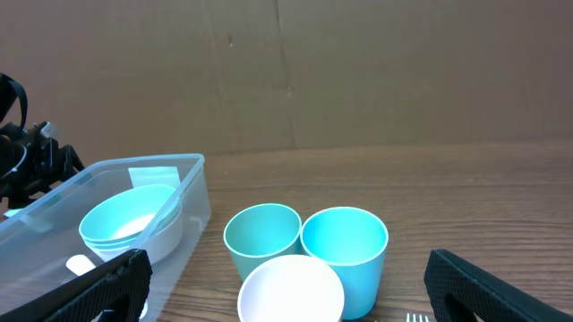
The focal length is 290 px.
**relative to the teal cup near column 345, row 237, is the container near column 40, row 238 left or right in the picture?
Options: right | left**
left

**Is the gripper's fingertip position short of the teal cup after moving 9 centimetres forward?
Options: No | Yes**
Yes

